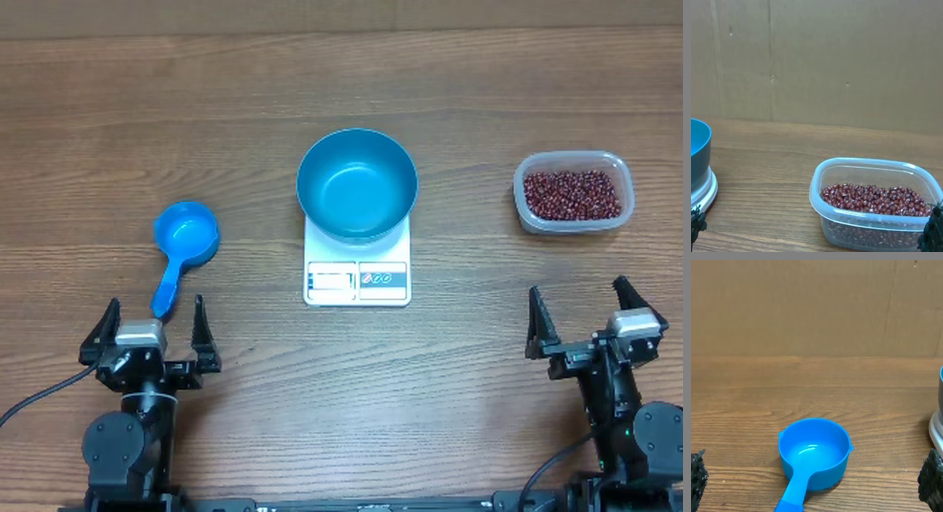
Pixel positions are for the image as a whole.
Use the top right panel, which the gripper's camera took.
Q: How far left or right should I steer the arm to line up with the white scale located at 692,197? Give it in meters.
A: Just about 0.16 m left.
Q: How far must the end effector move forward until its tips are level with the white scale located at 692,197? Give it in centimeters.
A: Roughly 17 cm.
